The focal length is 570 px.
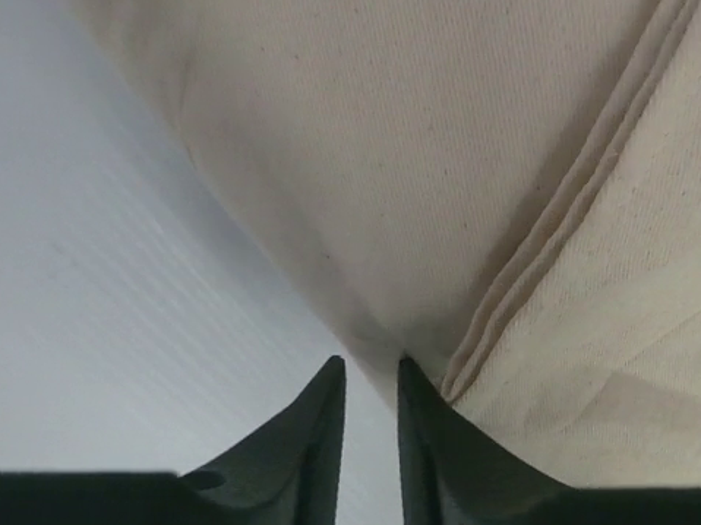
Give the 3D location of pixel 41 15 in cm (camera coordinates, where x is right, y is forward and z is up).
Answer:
(-6.9, 13.2, 5.5)

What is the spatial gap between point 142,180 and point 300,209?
0.043 m

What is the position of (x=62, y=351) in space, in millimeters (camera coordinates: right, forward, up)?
(-88, 176, -27)

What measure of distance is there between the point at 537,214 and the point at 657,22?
48mm

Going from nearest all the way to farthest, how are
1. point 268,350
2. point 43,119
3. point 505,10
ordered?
point 505,10 → point 43,119 → point 268,350

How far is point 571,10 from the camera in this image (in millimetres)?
123

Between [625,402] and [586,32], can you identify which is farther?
[625,402]

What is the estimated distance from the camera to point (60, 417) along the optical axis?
0.189m

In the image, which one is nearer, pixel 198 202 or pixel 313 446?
pixel 313 446

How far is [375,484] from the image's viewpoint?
0.697ft

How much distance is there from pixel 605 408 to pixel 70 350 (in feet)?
0.531

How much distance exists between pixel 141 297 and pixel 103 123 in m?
0.051

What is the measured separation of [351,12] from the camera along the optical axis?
0.123 meters

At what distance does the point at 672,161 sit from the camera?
13.3 centimetres

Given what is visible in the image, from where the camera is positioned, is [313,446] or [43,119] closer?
[313,446]

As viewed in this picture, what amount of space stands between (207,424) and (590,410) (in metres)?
0.124

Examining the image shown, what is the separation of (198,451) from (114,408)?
32 millimetres

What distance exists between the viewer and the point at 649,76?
0.418 feet

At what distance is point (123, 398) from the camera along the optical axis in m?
0.186

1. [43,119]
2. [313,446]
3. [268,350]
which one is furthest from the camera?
[268,350]

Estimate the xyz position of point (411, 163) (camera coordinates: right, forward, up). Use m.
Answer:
(0.014, 0.134, 0.023)

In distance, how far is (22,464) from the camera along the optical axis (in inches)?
7.79

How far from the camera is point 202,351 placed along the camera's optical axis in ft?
0.586
